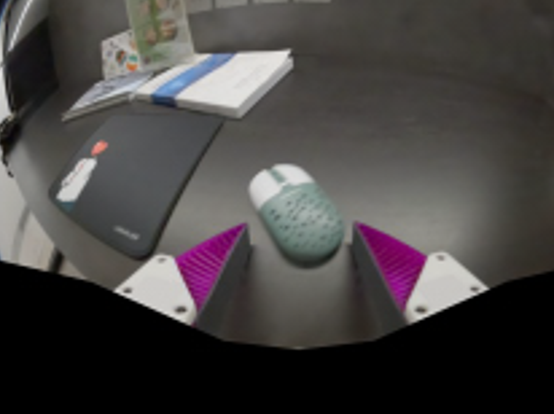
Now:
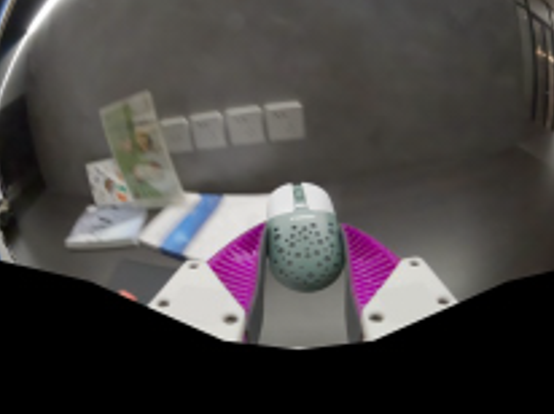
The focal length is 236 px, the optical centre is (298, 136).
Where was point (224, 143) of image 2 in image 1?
[245, 2]
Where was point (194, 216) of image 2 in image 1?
[198, 69]
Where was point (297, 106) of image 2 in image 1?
out of view
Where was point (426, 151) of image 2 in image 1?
[458, 55]
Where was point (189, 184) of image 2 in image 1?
[203, 45]
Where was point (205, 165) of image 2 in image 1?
[222, 25]
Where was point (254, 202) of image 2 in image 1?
[265, 57]
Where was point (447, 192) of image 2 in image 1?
[477, 97]
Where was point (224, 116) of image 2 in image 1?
out of view
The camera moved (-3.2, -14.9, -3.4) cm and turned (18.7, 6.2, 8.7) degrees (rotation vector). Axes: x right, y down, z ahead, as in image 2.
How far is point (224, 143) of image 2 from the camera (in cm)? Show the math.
In image 1: (245, 2)
Lens distortion: too large to triangulate
Depth by eye ~ 60.3 cm
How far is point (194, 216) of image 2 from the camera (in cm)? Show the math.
In image 1: (198, 69)
Lens distortion: too large to triangulate
Depth by eye ~ 50.3 cm
